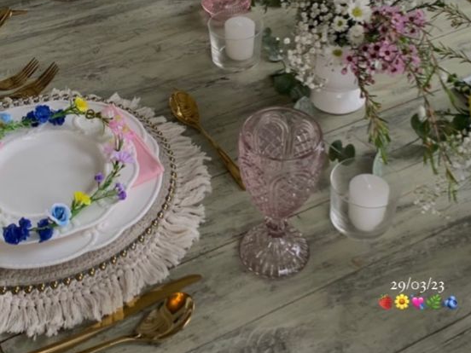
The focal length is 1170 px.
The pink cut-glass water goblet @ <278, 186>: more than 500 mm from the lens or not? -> Yes
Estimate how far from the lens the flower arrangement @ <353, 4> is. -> About 1075 mm
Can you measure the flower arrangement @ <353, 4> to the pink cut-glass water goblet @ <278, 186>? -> About 185 mm
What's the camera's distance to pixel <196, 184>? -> About 1134 mm
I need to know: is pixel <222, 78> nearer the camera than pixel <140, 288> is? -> No
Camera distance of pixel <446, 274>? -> About 1034 mm
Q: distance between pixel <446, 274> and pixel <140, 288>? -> About 271 mm
